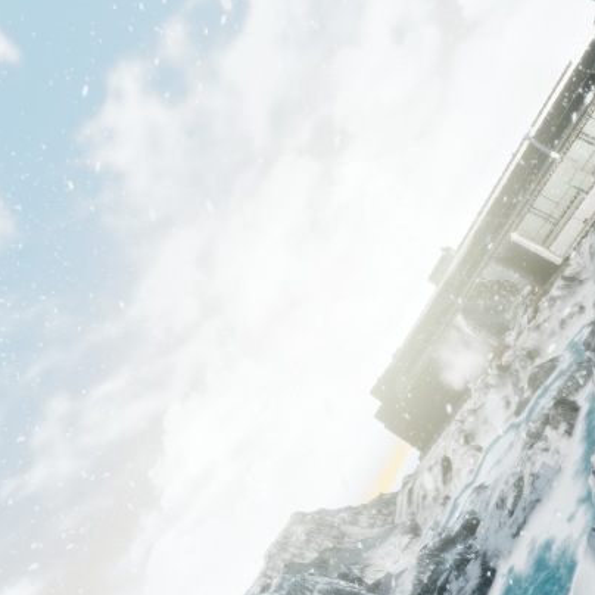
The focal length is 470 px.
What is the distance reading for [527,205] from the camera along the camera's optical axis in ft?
71.2

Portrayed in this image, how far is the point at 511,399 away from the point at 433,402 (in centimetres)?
824

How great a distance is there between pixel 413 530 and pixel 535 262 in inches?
551

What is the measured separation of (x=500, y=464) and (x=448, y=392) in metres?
10.3

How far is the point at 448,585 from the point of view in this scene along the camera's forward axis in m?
12.5

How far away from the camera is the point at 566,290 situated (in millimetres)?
18757

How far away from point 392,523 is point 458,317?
38.8 ft

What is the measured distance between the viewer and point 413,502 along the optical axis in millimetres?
23874

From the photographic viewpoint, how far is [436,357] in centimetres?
2612

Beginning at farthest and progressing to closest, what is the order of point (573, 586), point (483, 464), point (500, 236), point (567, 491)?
point (500, 236) → point (483, 464) → point (567, 491) → point (573, 586)

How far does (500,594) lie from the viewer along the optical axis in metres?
10.7

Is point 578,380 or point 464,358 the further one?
point 464,358

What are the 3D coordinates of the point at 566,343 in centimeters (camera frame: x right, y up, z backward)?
(1037, -179, -1739)

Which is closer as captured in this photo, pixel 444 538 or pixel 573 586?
pixel 573 586

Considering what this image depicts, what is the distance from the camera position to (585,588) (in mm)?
7736

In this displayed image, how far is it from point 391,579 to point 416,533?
7.21 ft

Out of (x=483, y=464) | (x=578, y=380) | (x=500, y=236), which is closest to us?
(x=578, y=380)

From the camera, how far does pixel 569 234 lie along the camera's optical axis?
21.0m

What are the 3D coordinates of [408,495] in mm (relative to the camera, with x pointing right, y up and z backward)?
(5982, -10453, -24354)

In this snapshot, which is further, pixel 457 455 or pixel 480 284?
pixel 480 284

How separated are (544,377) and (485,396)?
444cm

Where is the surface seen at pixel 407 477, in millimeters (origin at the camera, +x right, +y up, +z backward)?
(6392, -10307, -26381)

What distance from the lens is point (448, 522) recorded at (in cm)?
1869
